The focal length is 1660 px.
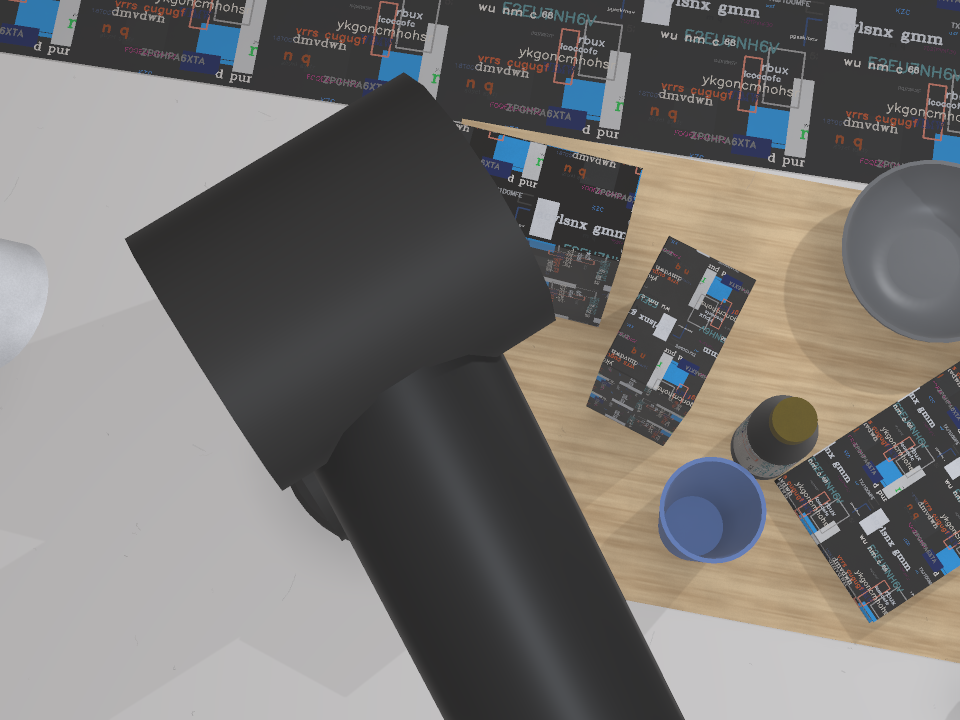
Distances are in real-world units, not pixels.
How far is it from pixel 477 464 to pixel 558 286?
0.567 m

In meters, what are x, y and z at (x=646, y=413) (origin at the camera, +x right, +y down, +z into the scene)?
(0.114, 0.037, 1.139)

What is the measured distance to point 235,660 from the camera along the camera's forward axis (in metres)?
1.184

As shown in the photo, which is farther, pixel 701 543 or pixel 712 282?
pixel 701 543

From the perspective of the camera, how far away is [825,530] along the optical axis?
1190 millimetres

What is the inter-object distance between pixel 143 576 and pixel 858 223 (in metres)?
0.583

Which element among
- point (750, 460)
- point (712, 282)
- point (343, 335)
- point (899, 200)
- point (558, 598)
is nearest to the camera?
point (343, 335)

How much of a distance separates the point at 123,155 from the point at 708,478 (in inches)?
19.76

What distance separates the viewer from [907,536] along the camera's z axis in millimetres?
1189

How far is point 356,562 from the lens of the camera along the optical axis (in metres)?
1.199

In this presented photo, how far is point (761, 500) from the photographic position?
1.100 m

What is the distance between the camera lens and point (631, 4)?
2161 millimetres

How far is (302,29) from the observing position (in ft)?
7.063

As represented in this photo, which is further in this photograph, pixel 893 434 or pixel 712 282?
pixel 893 434

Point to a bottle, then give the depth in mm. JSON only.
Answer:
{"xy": [775, 436], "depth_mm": 1099}

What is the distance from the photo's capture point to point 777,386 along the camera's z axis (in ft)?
4.018

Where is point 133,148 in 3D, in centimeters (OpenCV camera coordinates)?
(-26.3, -16.1, 126.1)

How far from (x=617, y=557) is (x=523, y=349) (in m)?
0.167
